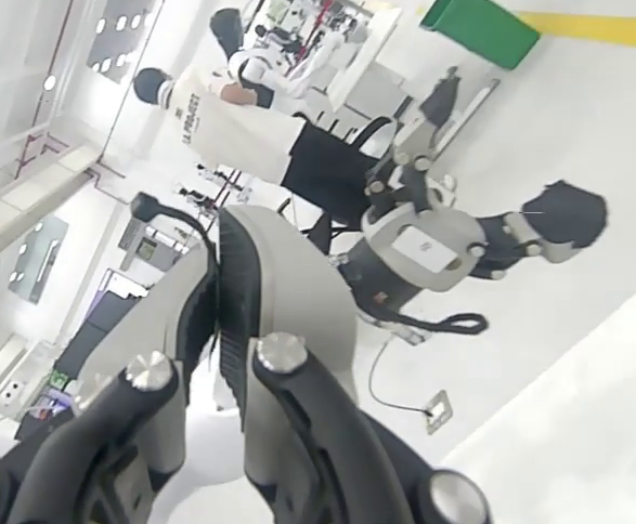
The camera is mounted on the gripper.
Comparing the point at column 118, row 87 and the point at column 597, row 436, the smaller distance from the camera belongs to the point at column 597, row 436.
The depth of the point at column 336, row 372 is 10cm.
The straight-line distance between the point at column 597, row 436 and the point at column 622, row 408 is 3cm.
